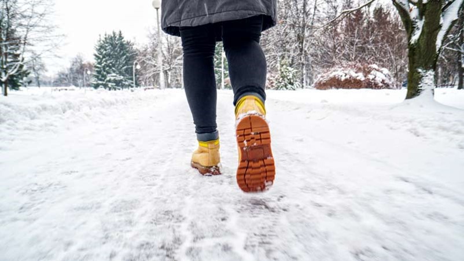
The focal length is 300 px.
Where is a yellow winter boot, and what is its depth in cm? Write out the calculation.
Position in the image: (254, 146)
Edge pixels: (249, 95), (256, 191)
Size in pixels = sqrt((256 - 249)^2 + (191 - 95)^2) = 96 px
Real size: about 31.0 cm
Distance = focal length * real size / size in pixels = 300 * 31.0 / 96 = 96.9 cm
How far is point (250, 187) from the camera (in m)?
0.956
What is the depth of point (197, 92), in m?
1.092
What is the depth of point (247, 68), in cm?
103.5
